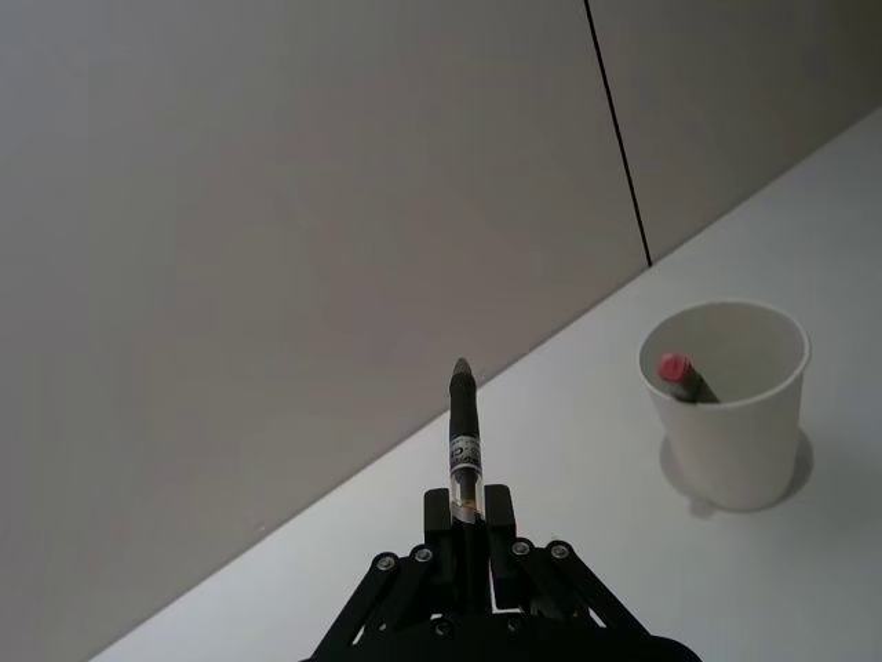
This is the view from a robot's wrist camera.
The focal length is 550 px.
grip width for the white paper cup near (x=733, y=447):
7.9cm.
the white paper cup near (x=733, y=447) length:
12.0cm.
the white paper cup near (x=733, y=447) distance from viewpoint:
29.2cm.
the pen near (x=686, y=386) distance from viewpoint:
29.3cm.
